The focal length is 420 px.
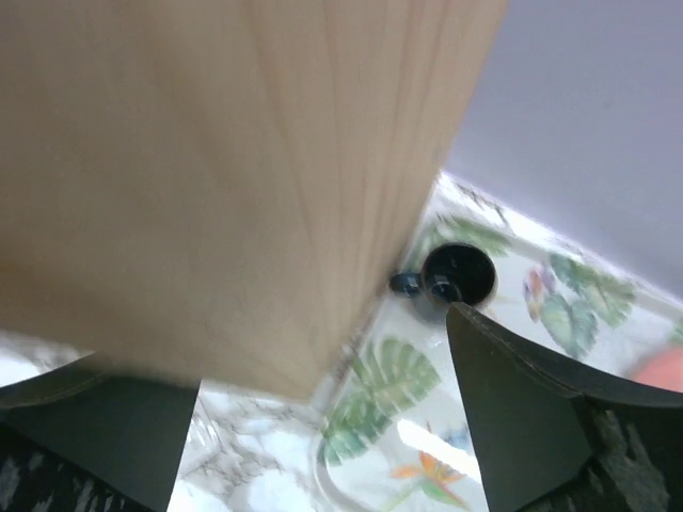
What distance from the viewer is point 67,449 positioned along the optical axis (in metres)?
0.073

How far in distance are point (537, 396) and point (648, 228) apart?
1.286 ft

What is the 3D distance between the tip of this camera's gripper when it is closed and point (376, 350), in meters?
0.272

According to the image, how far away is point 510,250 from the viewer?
1.462ft

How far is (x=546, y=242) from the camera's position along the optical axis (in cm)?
44.9

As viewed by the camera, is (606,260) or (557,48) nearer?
(557,48)

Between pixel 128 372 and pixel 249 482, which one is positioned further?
pixel 249 482

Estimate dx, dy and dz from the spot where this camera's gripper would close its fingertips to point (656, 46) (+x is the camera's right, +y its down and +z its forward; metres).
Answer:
(0.207, -0.156, 0.117)

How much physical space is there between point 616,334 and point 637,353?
0.083 ft

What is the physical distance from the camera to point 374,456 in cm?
37.7

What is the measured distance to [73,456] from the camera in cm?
7.5

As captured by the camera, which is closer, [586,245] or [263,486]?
[263,486]

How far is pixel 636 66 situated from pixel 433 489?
0.366 m

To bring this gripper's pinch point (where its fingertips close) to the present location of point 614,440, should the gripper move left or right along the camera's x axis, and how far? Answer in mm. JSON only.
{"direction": "right", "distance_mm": 44}

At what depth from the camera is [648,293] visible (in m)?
0.428

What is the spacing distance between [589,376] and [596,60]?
29.9cm

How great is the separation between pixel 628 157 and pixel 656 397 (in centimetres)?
34.0

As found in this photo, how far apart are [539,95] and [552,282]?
0.625 feet

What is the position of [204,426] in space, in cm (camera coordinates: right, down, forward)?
(-13.1, 15.7, 39.0)

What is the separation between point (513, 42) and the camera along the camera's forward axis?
0.322 meters

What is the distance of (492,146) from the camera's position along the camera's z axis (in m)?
0.418

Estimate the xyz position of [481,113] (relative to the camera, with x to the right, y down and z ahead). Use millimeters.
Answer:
(130, -137, 394)

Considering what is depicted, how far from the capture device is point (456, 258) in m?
0.378

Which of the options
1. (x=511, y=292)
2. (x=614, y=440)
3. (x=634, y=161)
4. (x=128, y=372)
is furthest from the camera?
(x=511, y=292)

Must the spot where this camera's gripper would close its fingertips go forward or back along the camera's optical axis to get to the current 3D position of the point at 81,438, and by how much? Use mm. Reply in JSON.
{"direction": "back", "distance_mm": 72}

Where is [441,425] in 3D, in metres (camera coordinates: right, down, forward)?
(0.089, 0.154, 0.385)

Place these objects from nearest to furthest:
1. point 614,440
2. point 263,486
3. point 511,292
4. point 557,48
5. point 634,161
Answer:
point 614,440
point 557,48
point 634,161
point 263,486
point 511,292
